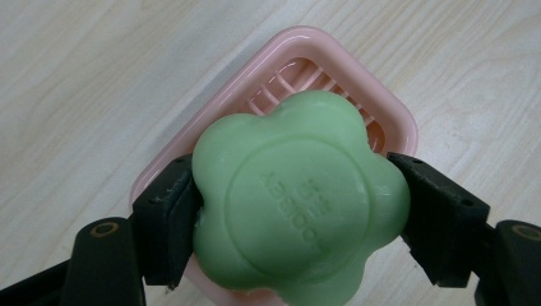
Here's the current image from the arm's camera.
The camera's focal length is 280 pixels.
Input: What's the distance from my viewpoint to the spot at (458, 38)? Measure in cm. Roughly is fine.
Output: 16
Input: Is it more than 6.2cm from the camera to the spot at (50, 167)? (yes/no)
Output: Yes
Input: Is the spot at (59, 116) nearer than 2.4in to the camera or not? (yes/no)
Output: No
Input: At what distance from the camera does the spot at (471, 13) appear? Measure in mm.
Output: 162
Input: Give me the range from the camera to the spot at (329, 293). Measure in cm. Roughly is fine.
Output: 7
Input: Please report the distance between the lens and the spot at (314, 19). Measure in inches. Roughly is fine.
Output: 6
